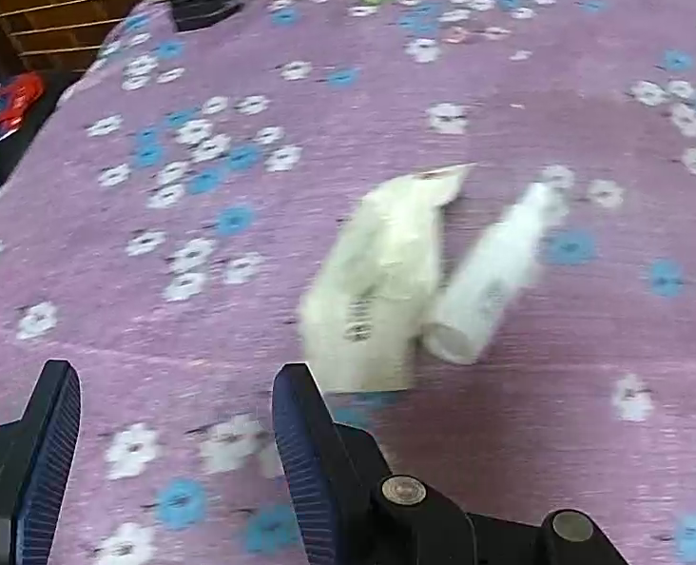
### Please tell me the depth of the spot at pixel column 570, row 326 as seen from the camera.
0.252m.

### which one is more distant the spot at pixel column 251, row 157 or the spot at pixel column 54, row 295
The spot at pixel column 251, row 157.

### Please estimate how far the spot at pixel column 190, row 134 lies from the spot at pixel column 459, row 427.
0.270m.

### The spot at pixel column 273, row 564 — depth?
0.205m.

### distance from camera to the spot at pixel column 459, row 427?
0.231m.

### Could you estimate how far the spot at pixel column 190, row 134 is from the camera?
0.384m.

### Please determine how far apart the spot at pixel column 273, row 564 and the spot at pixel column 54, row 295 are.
0.204m.

